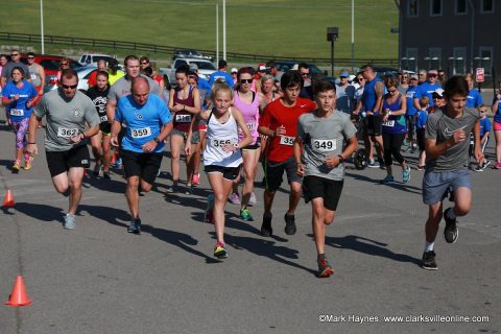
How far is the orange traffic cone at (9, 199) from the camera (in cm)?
1196.9
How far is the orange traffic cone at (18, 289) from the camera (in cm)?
693.8
